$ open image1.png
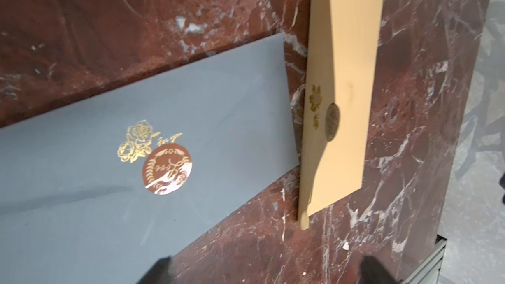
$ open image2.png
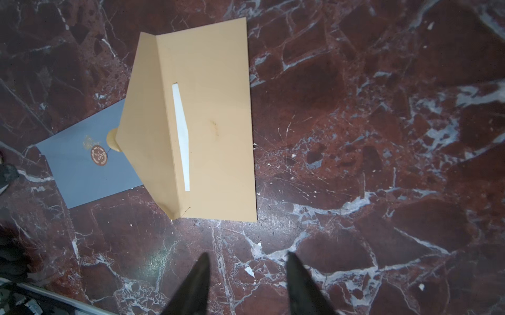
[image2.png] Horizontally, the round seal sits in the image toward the left.
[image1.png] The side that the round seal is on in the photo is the left.
